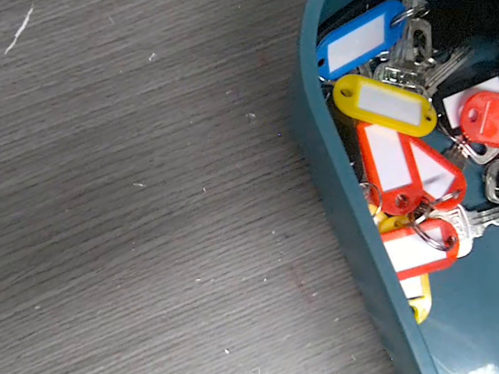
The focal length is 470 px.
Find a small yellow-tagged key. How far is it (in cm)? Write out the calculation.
Location: (379, 104)
Edges: (333, 90), (436, 121)
Apparent span = √((436 − 333)² + (121 − 90)²) = 108 px
Real span ≈ 4.9 cm
Depth = focal length × real span ÷ apparent span = 470 × 4.9 ÷ 108 = 21.3 cm
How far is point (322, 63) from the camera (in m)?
0.209
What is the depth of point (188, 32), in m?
0.223
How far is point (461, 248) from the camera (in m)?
0.223
